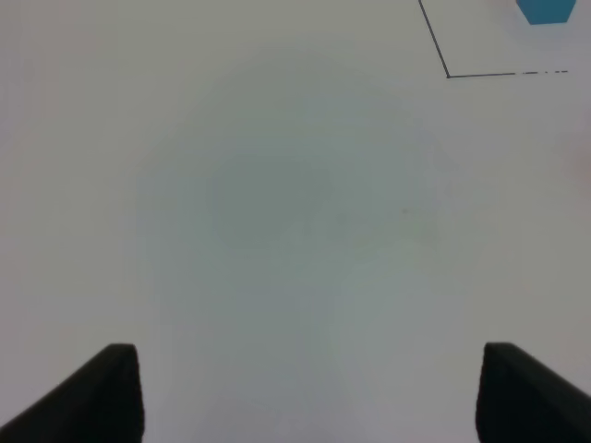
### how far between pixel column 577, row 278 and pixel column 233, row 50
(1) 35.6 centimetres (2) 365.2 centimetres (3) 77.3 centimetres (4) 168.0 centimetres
1

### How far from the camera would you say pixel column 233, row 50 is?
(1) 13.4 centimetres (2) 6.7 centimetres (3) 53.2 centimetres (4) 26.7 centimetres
3

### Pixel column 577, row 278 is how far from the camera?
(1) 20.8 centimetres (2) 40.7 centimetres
2

